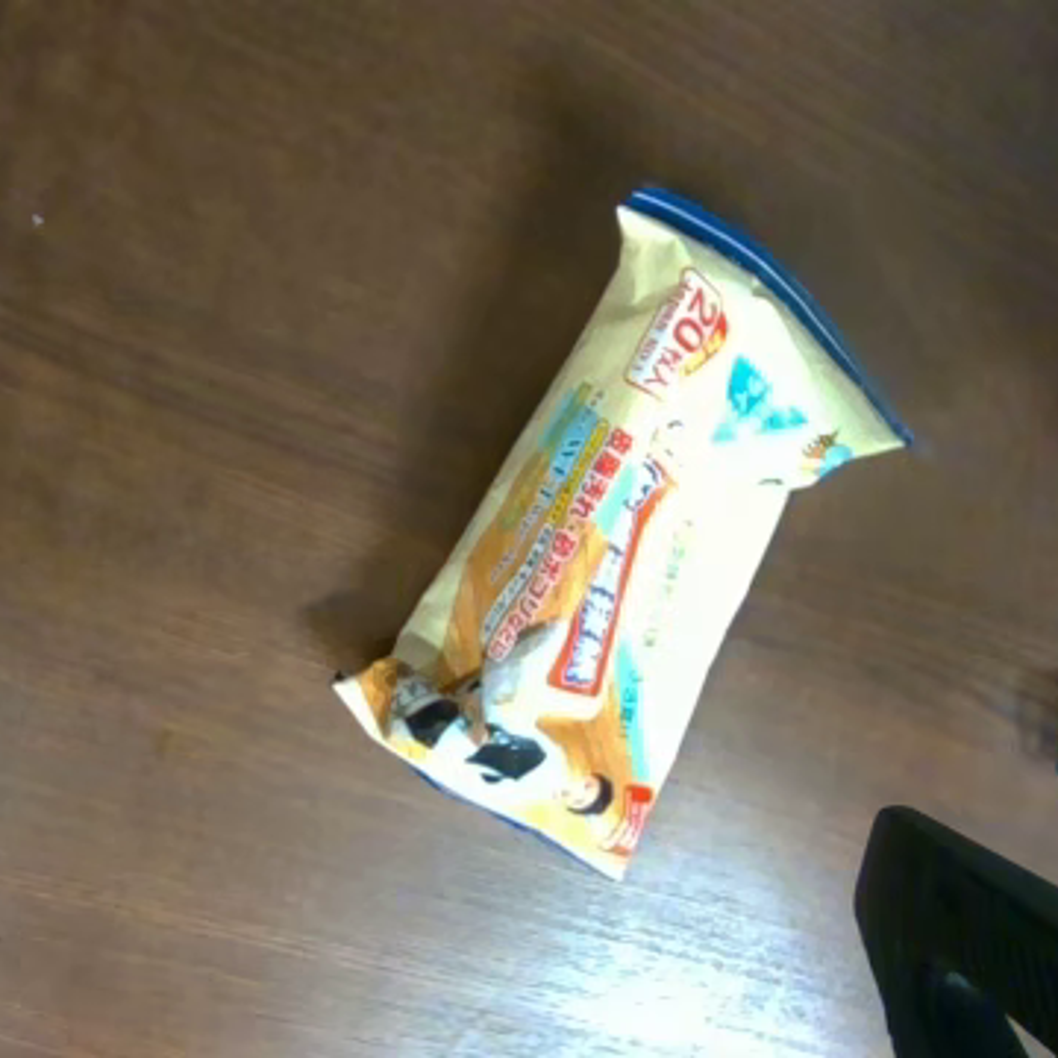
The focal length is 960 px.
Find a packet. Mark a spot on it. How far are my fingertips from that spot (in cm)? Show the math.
Where the fingertips would meet: at (391, 868), depth ≈ 9.5 cm
Packet: at (530, 692), depth ≈ 29.5 cm
Ahead = object depth − fingertip depth = 29.5 − 9.5 = 20.0 cm
Right of the fingertips ≈ 4.1 cm
Down from the fingertips ≈ 1.6 cm
Total distance = √(ahead² + right² + down²) = √(20.0² + 4.1² + 1.6²) = 20.5 cm
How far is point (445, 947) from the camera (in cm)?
36.8
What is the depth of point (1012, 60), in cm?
35.0
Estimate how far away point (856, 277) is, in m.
0.353
